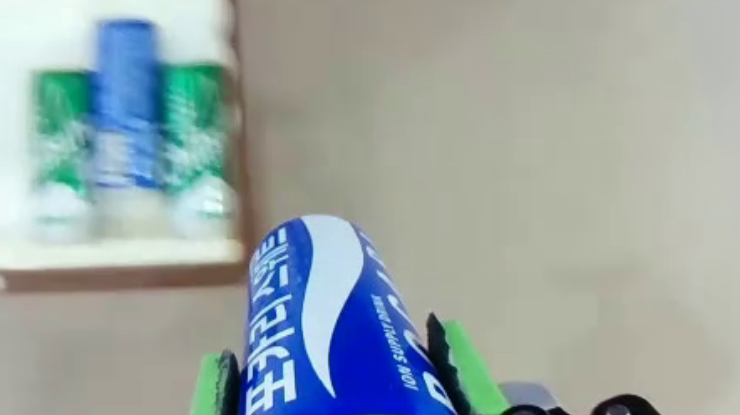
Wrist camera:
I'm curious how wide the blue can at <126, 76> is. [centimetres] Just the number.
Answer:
4.8
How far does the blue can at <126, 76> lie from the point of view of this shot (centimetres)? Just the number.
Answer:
43.8
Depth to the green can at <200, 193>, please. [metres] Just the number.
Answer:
0.450
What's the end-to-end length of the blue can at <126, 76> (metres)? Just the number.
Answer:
0.128
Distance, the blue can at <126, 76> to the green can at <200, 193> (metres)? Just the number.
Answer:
0.105
